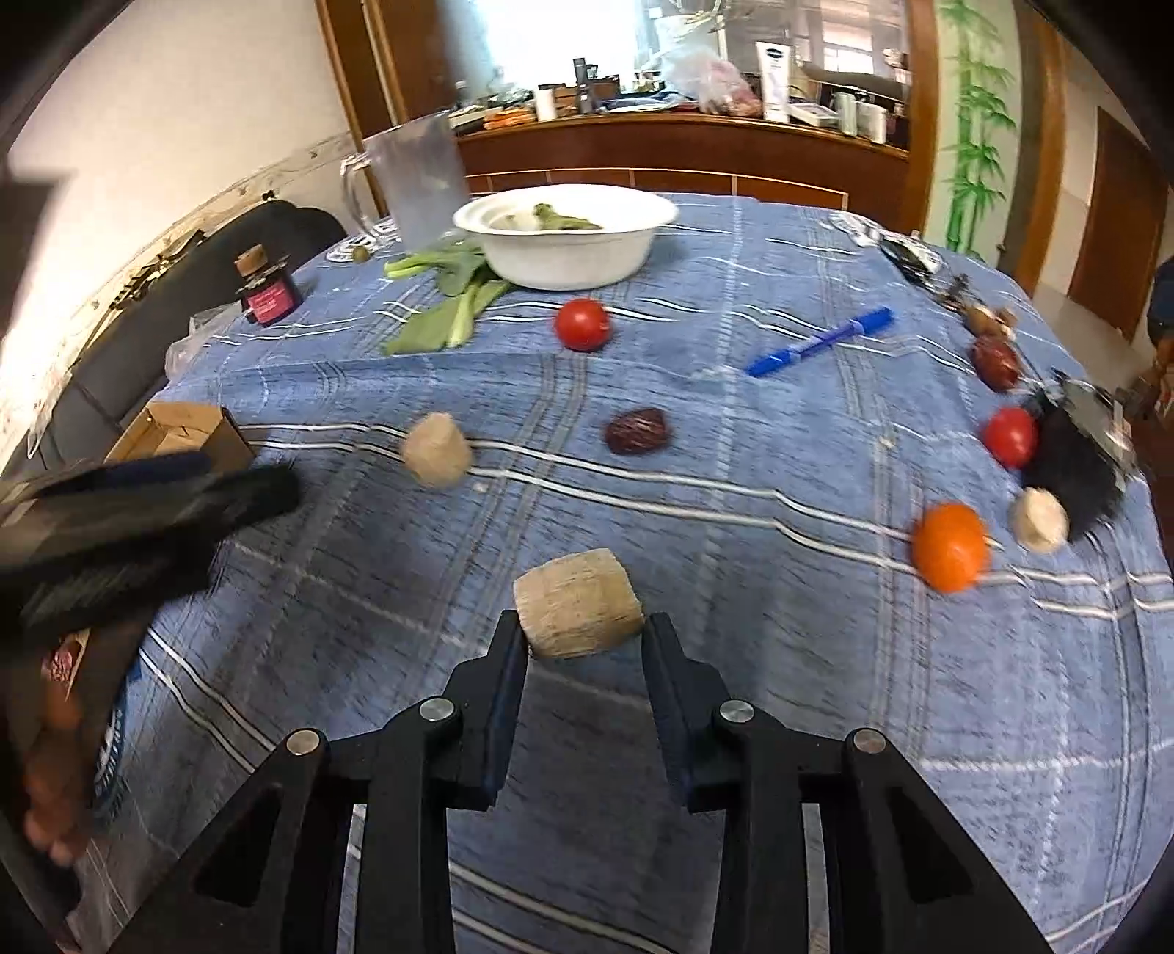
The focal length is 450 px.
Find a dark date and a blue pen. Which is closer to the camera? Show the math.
Dark date: at (637, 432), depth ~ 17.7 cm
Blue pen: at (878, 319), depth ~ 22.1 cm
Comparison: 17.7 < 22.1
Answer: dark date
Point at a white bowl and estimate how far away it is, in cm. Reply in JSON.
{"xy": [601, 256], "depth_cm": 24.5}
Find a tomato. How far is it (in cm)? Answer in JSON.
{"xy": [580, 323], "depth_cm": 22.2}
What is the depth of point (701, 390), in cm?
19.6
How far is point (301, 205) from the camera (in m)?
1.047
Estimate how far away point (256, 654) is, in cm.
14.6
